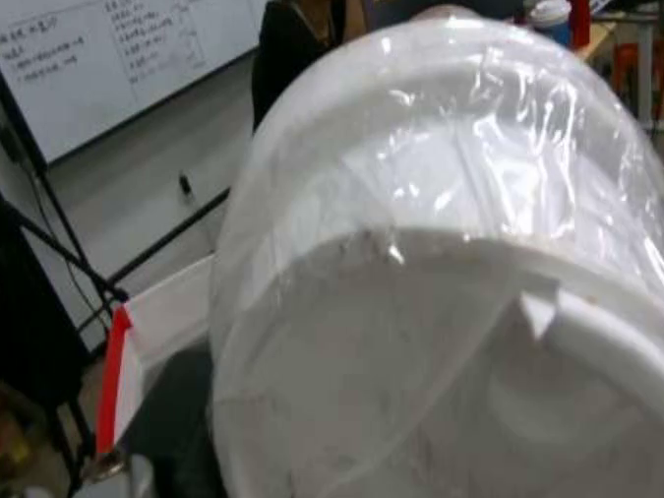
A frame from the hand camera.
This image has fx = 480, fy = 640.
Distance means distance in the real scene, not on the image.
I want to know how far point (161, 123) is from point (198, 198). 0.36 meters
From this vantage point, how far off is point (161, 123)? 2.60 meters
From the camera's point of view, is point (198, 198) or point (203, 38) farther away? Point (198, 198)
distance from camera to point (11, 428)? 2.08 meters
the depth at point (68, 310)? 2.26 meters
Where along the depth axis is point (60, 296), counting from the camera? 2.24 meters
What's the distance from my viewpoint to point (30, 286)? 2.01 meters
